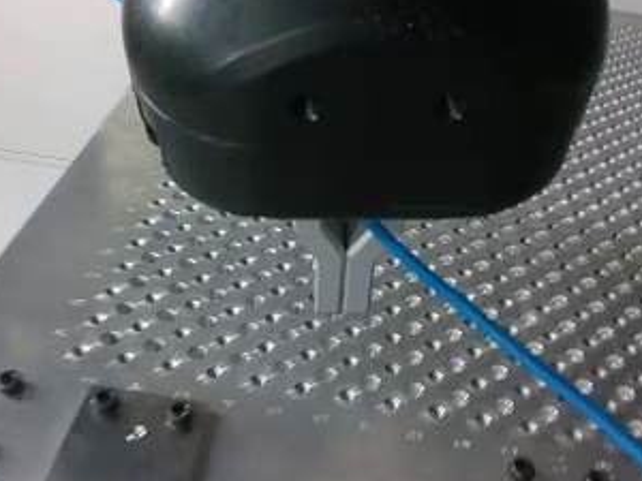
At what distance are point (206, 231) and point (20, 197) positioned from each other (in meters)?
1.248

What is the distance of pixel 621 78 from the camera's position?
632mm

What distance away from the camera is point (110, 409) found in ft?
0.834

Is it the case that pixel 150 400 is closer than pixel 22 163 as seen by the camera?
Yes

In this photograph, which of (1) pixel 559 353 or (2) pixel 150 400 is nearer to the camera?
(2) pixel 150 400

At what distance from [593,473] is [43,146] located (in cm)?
150.3

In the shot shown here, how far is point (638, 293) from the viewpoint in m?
0.373

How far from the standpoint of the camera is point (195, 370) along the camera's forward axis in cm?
28.3

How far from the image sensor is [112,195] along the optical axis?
37.9 centimetres

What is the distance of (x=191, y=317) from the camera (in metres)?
0.309

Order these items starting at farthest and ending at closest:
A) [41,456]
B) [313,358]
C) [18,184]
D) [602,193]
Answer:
[18,184]
[602,193]
[313,358]
[41,456]

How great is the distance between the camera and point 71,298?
30.8cm

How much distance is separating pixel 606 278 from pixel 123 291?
10.55 inches

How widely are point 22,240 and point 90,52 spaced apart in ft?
3.743

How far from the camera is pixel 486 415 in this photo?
28.7 cm

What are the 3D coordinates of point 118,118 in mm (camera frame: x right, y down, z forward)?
(-140, -85, 450)

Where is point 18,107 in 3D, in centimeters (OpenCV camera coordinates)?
(-68.6, -30.1, 146.5)
